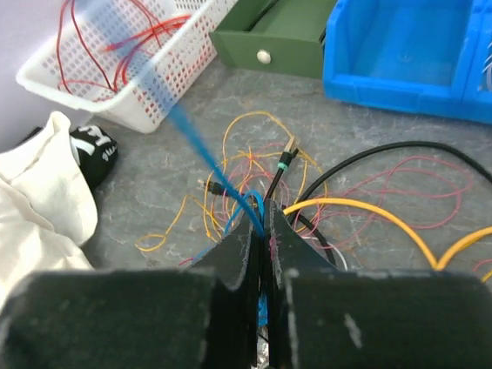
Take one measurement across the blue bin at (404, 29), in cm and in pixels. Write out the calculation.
Real size ≈ 15.1 cm
Edges: (332, 10), (478, 37)
Size in the image = √((478 − 332)² + (37 − 10)²) = 148 px
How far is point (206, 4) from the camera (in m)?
0.480
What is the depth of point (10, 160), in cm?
48.4
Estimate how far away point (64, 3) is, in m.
0.562
